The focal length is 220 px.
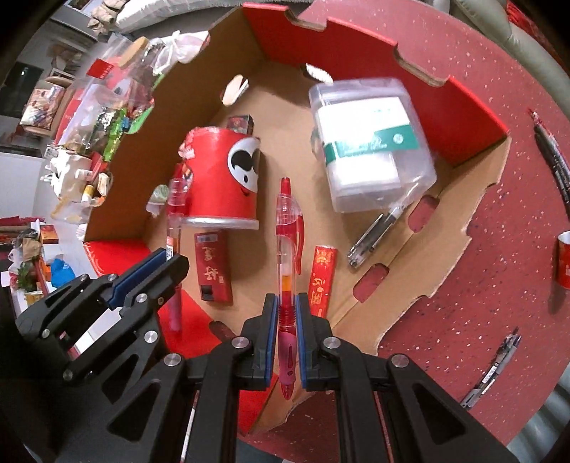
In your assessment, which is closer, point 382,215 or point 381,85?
point 381,85

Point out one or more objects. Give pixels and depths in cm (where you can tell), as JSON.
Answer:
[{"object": "clear plastic container", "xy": [370, 142]}, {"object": "loose pen", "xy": [495, 370]}, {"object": "box", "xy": [471, 208], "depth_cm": 9.3}, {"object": "silver pen", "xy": [373, 235], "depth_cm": 16.8}]

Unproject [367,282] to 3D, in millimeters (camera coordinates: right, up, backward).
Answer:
(69, -34, -180)

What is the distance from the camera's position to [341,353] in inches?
2.79

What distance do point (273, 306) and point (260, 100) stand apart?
0.199 m

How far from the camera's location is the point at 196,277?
0.708ft

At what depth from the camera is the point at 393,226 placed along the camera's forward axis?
171mm

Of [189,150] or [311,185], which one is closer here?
[189,150]

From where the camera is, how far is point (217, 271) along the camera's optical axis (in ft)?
0.645

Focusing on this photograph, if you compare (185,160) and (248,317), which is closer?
(185,160)

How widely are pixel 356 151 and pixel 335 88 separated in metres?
0.047

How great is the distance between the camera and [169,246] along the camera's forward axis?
0.133m

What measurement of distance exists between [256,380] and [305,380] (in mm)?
17

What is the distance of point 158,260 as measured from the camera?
0.432 feet

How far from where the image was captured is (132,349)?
71 millimetres

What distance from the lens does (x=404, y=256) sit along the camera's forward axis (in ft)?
0.510

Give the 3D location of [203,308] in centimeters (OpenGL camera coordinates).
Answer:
(-9.0, -6.9, -21.6)

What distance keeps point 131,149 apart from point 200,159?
0.293 feet
